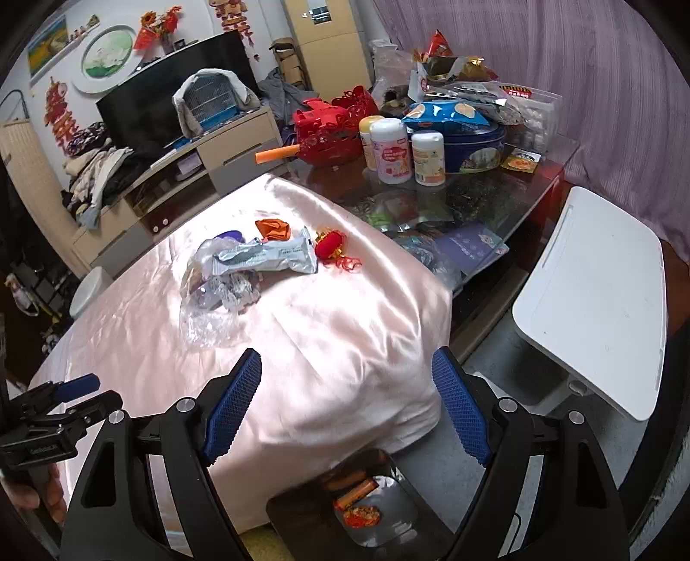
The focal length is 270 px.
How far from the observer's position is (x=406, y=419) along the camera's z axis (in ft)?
1.006

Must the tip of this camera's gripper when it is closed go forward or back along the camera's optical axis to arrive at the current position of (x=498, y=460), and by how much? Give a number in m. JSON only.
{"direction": "back", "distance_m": 0.081}

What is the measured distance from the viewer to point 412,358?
0.234 m

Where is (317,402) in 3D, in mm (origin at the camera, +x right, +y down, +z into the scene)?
(-23, 101, 211)

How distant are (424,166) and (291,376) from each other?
352mm

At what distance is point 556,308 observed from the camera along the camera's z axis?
32.5cm

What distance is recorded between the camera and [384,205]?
392 millimetres

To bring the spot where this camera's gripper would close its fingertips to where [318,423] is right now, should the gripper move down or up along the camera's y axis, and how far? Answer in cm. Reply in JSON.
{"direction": "down", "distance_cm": 8.8}

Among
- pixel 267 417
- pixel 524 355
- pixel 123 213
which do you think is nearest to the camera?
pixel 267 417

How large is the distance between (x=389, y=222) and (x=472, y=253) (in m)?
0.126

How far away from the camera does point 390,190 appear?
418 millimetres

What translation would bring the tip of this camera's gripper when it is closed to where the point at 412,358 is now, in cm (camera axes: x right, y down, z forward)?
(6.2, 3.2, 10.5)

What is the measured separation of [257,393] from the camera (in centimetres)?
22.3

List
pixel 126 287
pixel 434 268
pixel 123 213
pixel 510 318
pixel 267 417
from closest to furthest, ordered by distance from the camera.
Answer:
1. pixel 267 417
2. pixel 434 268
3. pixel 126 287
4. pixel 510 318
5. pixel 123 213

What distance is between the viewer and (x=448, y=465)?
1.404 ft

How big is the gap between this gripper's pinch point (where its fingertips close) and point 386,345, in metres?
0.108

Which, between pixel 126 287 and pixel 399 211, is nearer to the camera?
pixel 399 211

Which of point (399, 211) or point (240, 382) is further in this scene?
point (399, 211)

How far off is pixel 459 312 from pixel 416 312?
0.235 metres

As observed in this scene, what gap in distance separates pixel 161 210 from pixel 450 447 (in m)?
1.833

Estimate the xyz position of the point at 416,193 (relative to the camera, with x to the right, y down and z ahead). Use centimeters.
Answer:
(11.5, -14.5, 39.6)

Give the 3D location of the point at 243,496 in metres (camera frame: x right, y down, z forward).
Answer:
(-0.116, 0.244, 0.217)

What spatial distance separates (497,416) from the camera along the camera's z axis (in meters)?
0.066

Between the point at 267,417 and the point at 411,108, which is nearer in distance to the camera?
the point at 267,417

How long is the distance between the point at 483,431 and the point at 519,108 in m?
0.608

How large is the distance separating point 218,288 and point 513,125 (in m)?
0.643

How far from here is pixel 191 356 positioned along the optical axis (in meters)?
0.270
